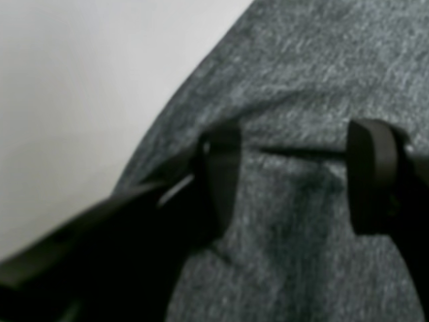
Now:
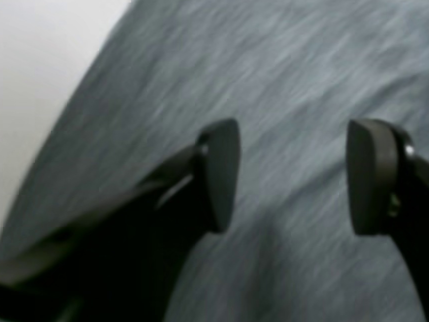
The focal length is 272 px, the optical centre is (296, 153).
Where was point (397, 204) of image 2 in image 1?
on the gripper
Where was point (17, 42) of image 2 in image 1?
out of view
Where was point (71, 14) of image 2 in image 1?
out of view
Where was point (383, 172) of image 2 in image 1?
on the gripper
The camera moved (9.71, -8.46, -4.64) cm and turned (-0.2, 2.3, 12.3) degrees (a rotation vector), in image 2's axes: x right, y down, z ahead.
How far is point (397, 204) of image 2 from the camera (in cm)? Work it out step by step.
Same point in image 1: it moves with the camera, so can't triangulate
Depth by eye ~ 8.4 cm
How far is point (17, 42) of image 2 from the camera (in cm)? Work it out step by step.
Same point in image 1: out of view, so can't triangulate
Depth by eye ~ 15.3 cm
